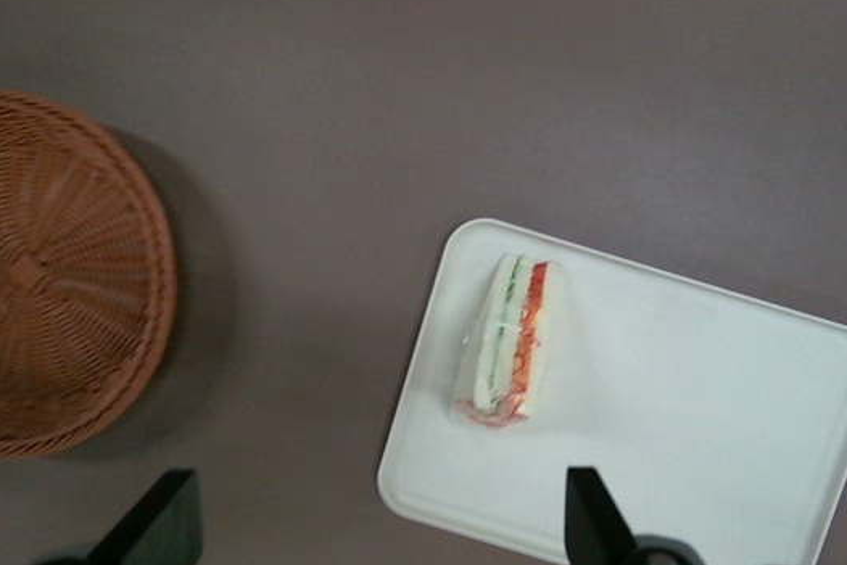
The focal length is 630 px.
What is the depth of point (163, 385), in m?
0.55
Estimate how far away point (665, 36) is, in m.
0.52
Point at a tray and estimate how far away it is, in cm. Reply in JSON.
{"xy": [702, 420], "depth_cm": 53.1}
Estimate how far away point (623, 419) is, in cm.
53.4
